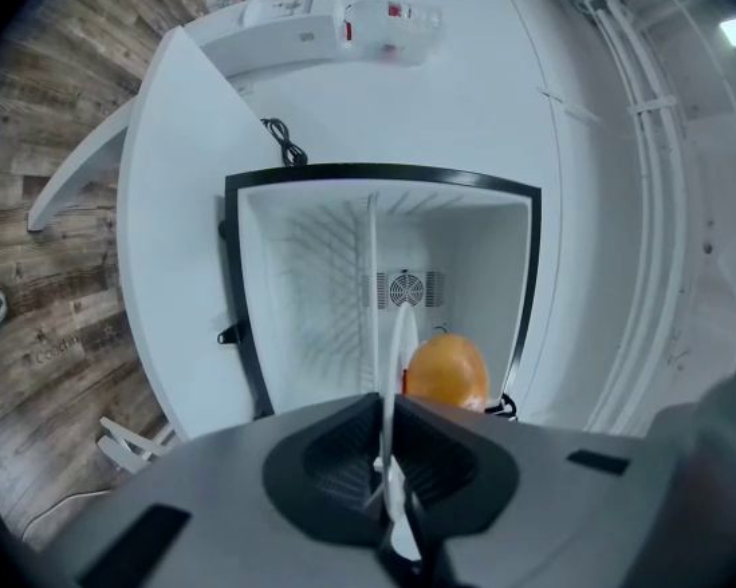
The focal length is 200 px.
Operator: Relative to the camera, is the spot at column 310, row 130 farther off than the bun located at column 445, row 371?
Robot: Yes.
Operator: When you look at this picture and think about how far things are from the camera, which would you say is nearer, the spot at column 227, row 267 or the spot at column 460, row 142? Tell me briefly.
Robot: The closer one is the spot at column 227, row 267.
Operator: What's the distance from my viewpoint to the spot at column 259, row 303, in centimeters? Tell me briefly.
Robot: 27.8 cm or so.
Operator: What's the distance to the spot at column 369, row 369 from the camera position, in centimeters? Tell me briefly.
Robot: The camera is 45.2 cm from the spot at column 369, row 369.
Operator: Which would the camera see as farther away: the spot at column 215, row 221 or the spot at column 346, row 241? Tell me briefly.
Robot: The spot at column 346, row 241, by depth.
